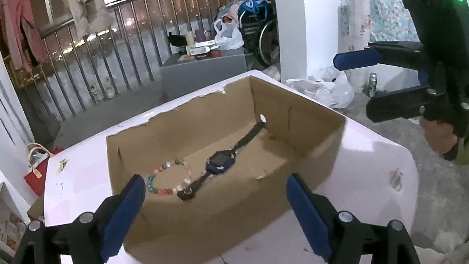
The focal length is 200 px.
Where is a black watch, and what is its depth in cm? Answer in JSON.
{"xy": [219, 163], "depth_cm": 34.1}
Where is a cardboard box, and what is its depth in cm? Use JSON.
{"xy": [174, 236], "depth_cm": 15.1}
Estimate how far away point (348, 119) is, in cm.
40.0
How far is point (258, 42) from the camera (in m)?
1.664
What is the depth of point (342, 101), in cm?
121.5
